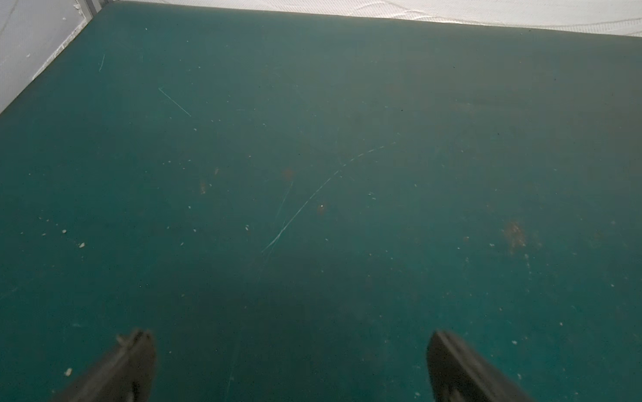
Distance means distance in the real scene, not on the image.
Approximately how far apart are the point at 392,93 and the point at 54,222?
0.290 meters

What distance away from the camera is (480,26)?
381mm

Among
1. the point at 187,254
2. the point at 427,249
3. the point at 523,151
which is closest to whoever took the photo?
the point at 187,254

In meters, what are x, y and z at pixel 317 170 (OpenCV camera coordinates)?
(-0.004, -0.023, 0.225)

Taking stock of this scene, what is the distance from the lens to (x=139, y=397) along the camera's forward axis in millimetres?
85

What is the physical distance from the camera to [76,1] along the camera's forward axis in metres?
0.305

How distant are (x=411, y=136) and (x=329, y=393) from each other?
0.626 ft

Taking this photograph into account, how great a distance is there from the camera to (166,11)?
343 mm

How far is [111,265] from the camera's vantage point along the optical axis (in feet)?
0.546

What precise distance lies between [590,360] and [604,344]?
0.55 inches

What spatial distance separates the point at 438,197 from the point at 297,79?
16.9 centimetres

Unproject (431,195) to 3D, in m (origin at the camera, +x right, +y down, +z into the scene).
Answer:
(0.080, -0.005, 0.223)

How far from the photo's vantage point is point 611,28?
0.392 meters

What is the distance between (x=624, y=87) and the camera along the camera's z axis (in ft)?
1.066

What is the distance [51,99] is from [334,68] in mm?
272

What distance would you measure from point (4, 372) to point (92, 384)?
12.3 cm

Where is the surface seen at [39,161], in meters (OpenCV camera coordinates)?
(-0.215, -0.028, 0.200)

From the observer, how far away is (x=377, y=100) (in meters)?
0.280

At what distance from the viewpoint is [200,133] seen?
0.764ft

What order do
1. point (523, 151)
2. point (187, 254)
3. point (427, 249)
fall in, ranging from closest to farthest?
point (187, 254)
point (427, 249)
point (523, 151)

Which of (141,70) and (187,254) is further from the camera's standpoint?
(141,70)

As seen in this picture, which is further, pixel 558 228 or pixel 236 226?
pixel 558 228

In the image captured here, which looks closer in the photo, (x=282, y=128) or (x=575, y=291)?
(x=575, y=291)
